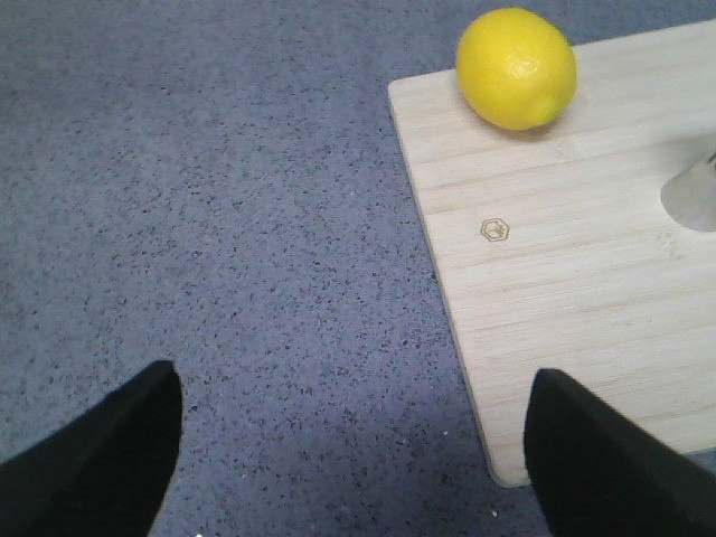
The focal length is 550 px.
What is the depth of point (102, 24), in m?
0.48
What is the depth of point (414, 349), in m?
0.32
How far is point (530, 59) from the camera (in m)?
0.32
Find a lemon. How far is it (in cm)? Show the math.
Position in the image: (516, 64)
Endpoints: (464, 31), (565, 106)
Size in the image = √((565 - 464)² + (106 - 31)²) = 126 px
Physical size ≈ 7.9 cm
Distance = focal length · physical size / size in the image = 550 · 7.9 / 126 = 34.5 cm
